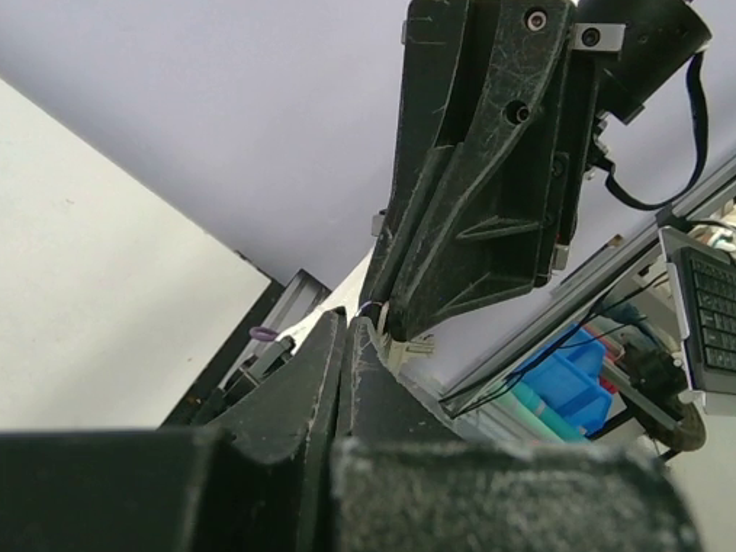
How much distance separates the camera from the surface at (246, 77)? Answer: about 69.9 centimeters
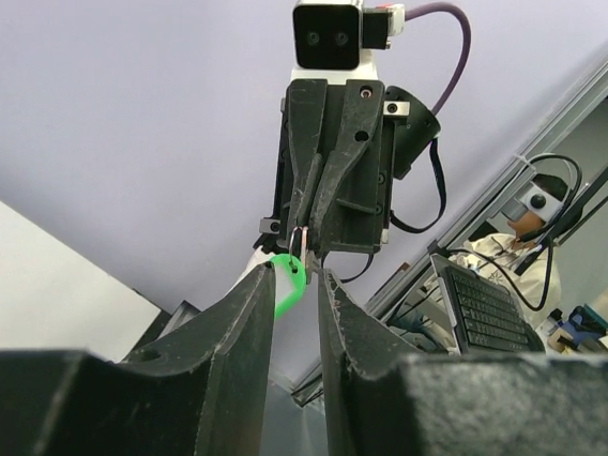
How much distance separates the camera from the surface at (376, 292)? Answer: about 78.3 centimeters
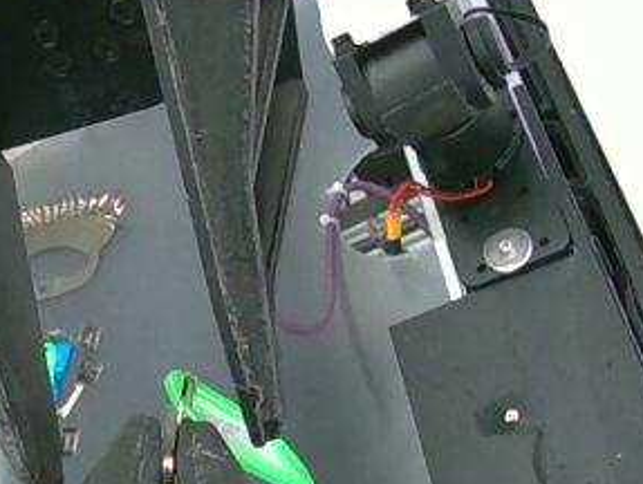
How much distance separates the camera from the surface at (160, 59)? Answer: about 12.7 centimeters
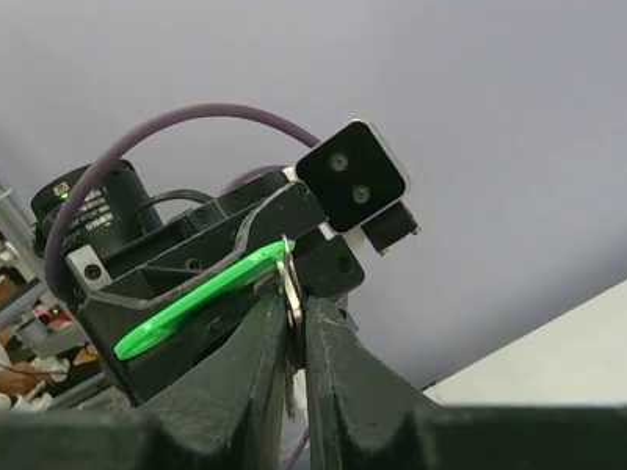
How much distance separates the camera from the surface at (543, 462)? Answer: about 3.2 centimeters
